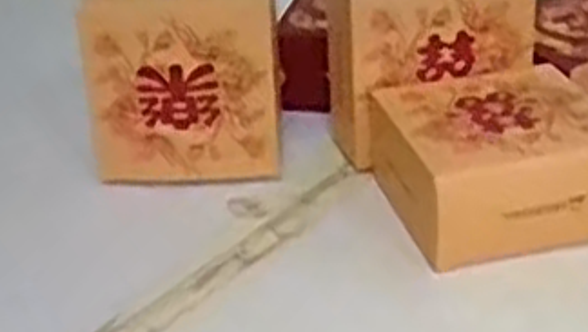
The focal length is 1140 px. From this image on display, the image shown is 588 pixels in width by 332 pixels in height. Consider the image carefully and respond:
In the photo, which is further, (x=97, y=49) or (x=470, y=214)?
(x=97, y=49)

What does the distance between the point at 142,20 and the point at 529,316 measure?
9.91 inches

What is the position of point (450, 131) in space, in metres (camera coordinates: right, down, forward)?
(0.076, -0.017, 0.551)

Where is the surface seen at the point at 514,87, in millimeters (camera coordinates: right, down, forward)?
(112, -40, 582)

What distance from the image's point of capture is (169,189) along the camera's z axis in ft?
2.048

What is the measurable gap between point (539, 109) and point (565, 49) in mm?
77

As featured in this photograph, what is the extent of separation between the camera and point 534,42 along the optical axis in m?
0.613

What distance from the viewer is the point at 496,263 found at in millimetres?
535

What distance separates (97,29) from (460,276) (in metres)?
0.223

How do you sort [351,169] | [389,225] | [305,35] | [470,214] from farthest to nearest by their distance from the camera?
[305,35] > [351,169] > [389,225] > [470,214]

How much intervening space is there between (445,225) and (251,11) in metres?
0.162

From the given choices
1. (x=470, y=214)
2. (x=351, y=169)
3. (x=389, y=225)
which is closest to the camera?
(x=470, y=214)

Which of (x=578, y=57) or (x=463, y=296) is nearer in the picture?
(x=463, y=296)

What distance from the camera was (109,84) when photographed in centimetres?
61.1

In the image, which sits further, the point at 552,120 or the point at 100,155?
the point at 100,155

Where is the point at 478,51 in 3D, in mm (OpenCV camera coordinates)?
(97, -60, 606)

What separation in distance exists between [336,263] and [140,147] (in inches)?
5.51

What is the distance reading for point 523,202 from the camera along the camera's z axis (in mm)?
519

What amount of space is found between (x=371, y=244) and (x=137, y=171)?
0.479ft

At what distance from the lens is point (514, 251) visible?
53.6 centimetres

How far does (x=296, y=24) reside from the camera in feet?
2.325

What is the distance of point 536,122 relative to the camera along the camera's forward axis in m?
0.548

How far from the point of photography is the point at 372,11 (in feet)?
1.929
